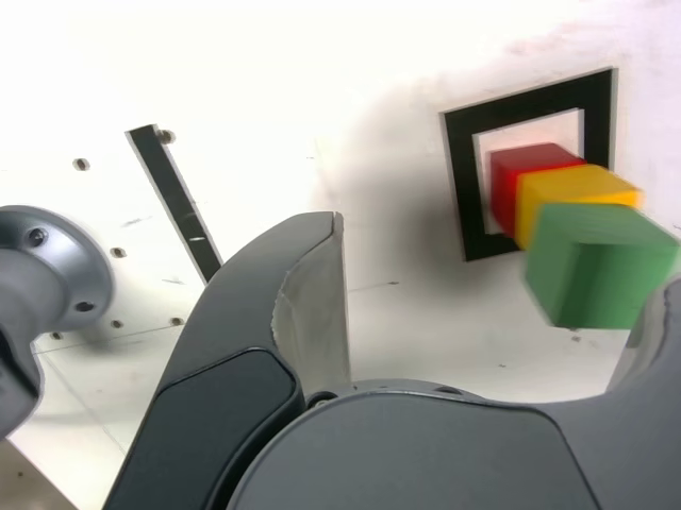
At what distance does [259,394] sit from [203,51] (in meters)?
0.23

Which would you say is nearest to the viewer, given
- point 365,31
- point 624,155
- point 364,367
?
point 365,31

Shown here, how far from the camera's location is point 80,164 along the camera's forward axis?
0.27 metres

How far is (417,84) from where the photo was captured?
0.24m

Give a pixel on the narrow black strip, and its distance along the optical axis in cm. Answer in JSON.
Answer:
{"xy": [176, 196], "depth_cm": 27.9}

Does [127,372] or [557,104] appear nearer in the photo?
[557,104]

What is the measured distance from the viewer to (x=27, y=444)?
420 mm

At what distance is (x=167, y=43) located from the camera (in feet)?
0.77

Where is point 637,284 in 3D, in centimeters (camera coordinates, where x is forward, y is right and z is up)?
(16.3, 11.9, -1.1)

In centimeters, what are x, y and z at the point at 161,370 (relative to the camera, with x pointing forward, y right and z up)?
(36.0, -15.4, -10.0)

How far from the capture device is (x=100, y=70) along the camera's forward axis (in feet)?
0.79

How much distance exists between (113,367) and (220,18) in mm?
296

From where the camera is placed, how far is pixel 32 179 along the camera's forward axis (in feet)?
0.91

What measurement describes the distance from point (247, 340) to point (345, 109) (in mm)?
201

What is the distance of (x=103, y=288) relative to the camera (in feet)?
1.01

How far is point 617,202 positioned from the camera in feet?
0.61

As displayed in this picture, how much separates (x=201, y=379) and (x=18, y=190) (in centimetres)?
29.5

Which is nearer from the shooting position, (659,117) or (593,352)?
(659,117)
